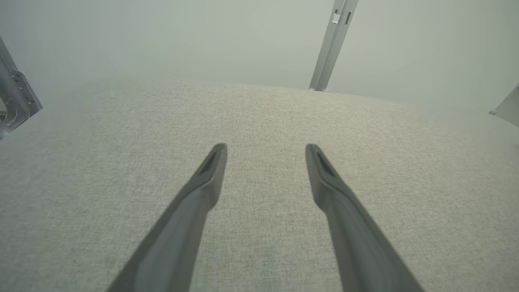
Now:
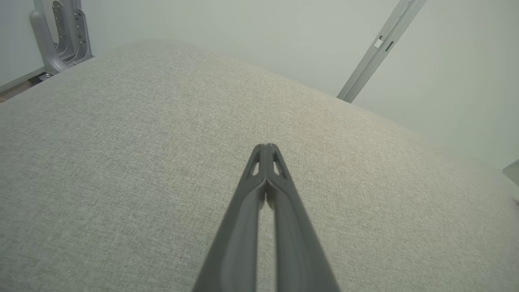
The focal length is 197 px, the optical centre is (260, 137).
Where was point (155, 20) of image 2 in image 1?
[97, 58]
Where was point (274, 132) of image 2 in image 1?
[230, 162]
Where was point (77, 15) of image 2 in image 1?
[15, 77]
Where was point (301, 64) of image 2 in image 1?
[262, 61]
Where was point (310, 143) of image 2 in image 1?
[276, 162]
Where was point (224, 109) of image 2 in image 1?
[164, 151]
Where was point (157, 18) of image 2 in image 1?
[98, 55]
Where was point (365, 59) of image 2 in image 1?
[327, 39]
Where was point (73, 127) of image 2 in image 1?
out of view
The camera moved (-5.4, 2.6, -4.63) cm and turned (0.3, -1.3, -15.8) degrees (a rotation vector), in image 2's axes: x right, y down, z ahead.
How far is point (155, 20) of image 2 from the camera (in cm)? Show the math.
Same point in image 1: (97, 58)
Lens distortion: too large to triangulate
Depth by eye ≈ 65.3 cm
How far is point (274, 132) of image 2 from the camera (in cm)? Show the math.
Same point in image 1: (230, 162)
Lens distortion: small
With the camera's turn undone = (230, 162) rotated by (-0.3, 1.3, 15.8) degrees = (229, 154)
Shift in x = 229 − 274 = -45 px
Pixels from centre = 229 − 260 = -31 px
Depth = (focal length × move right − pixels from centre × move ahead) ÷ shift = (197 × (-5.4) − (-31) × (-4.63)) ÷ (-45) = (-1063.8 − 143.53) ÷ (-45) = -1207.33 ÷ (-45) = 26.8 cm
